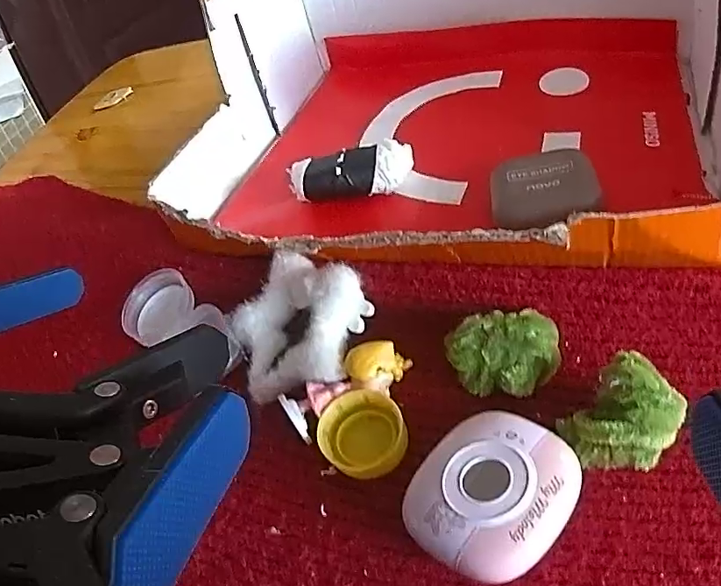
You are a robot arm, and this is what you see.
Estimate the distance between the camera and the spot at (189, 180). 28.3 cm.
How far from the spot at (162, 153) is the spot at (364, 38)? 18.3 cm.
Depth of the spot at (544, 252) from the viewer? 17.8 cm.
